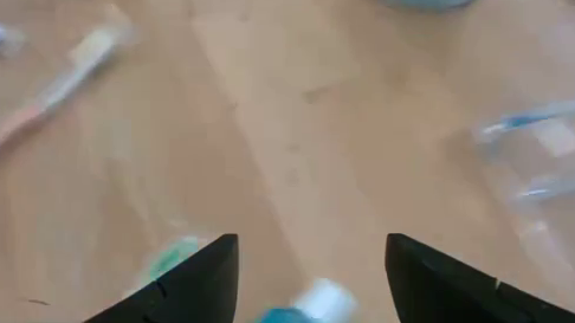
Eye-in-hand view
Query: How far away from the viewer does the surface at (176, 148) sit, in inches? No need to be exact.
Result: 9
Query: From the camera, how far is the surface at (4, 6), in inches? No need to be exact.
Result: 12
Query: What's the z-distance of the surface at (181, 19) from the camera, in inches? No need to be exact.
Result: 11
